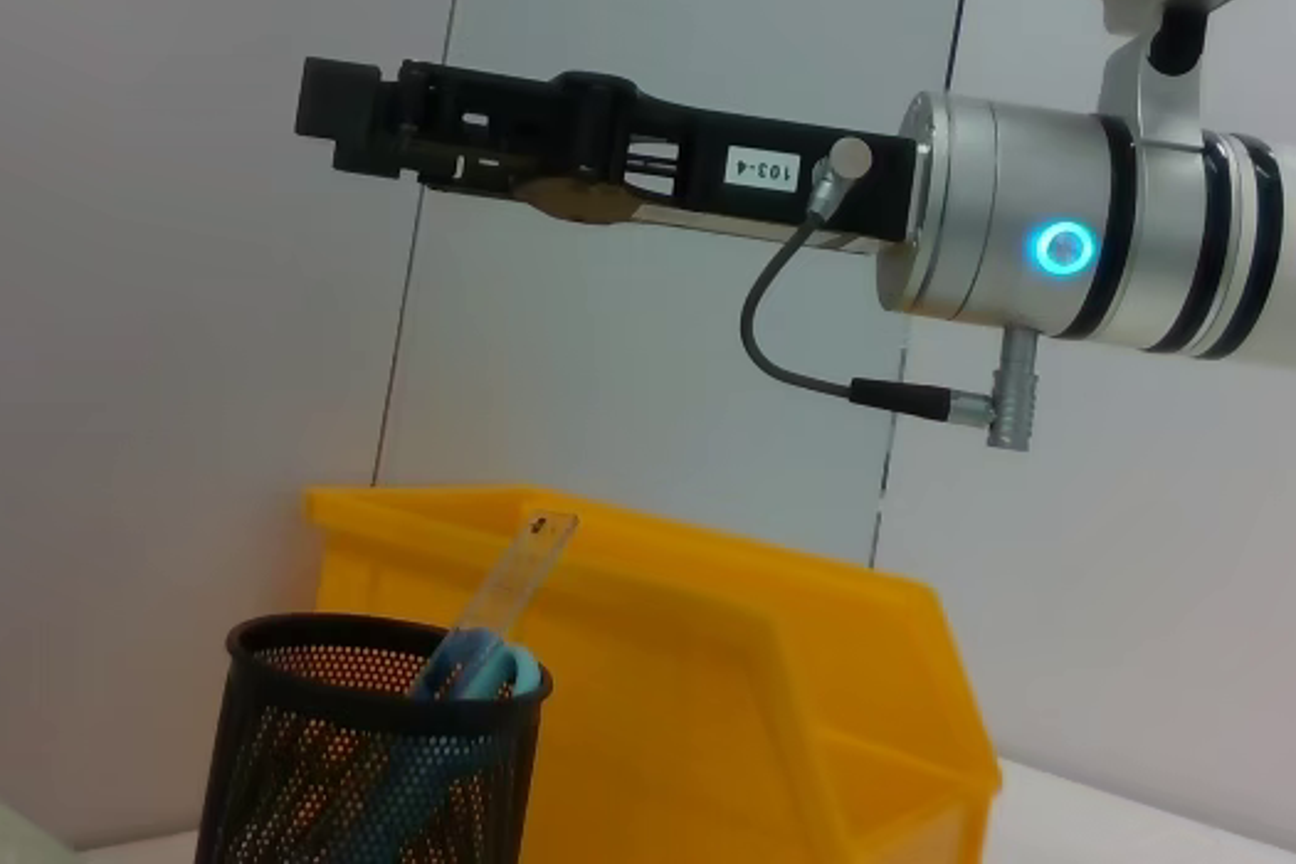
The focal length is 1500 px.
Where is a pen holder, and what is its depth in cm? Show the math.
Location: (332, 771)
Endpoints: (216, 739), (536, 739)
Apparent size = 536 - 216 = 320 px
Actual size ≈ 7.7 cm
Distance = focal length · actual size / apparent size = 1500 · 7.7 / 320 = 36.1 cm
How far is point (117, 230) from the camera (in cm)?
48.1
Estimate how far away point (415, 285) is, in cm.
58.9
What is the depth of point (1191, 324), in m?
0.360
